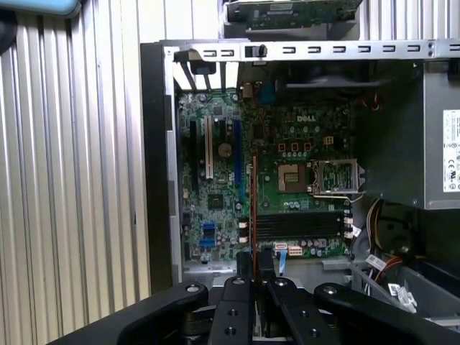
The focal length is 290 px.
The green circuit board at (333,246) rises 22 mm from the tabletop.
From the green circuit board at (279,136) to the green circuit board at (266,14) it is 158 mm.
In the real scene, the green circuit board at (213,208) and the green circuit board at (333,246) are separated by 184 mm, point to point.
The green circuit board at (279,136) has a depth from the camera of 404 mm.
